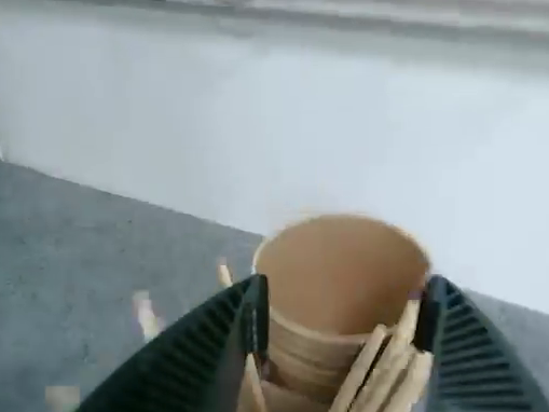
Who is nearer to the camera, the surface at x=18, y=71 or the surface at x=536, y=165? the surface at x=536, y=165
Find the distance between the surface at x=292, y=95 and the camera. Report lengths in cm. 43.6 cm
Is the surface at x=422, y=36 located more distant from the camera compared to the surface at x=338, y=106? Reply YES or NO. NO
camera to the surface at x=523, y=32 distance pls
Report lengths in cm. 32.3 cm
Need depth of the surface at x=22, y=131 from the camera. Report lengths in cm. 63.5 cm
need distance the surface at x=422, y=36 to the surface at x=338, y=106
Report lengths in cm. 9.1 cm
